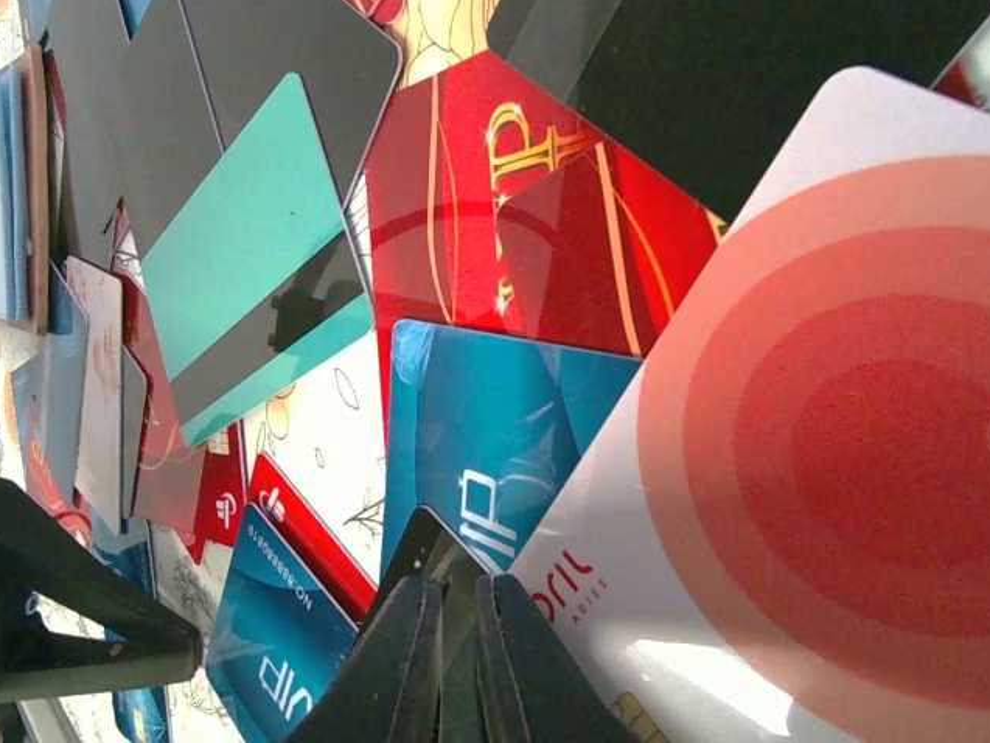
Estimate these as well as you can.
**Question:** From the camera's viewpoint, would 'go left of the red card seen at (477, 136)' be a good hint for finding the teal card seen at (247, 268)?
**Answer:** yes

**Question:** After trading the spots of the teal card seen at (247, 268) and the black card seen at (692, 75), which way would the black card seen at (692, 75) have moved in the picture, right or left?
**Answer:** left

**Question:** Counting items across the picture from one side, which side, left or right, should you count from for the blue VIP card seen at (499, 400) to be counted after the black card seen at (692, 75)?
**Answer:** right

